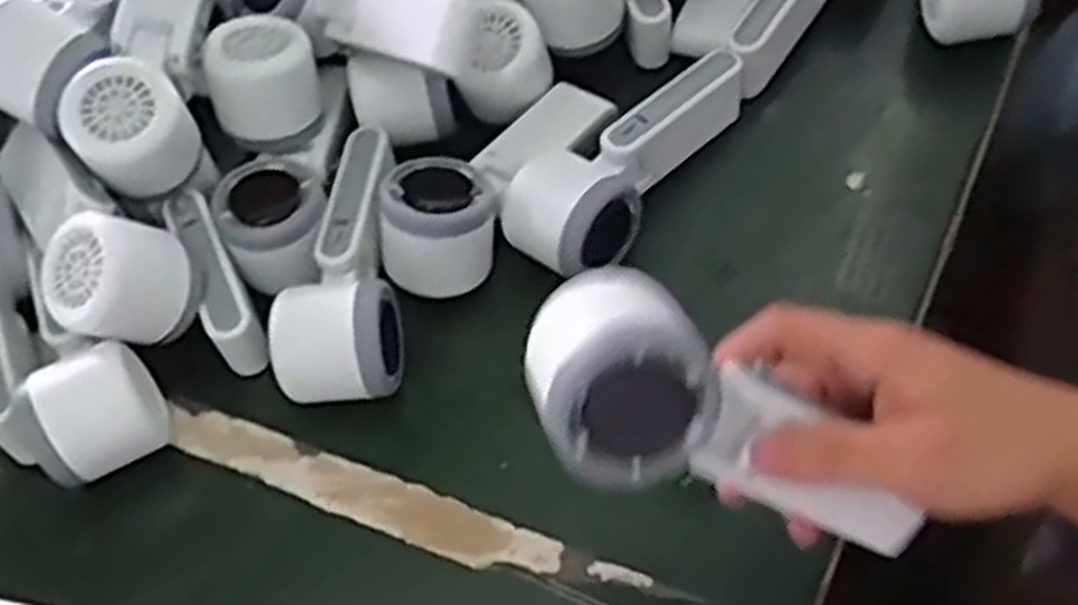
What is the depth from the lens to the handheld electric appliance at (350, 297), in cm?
55.1
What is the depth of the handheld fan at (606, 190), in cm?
57.7
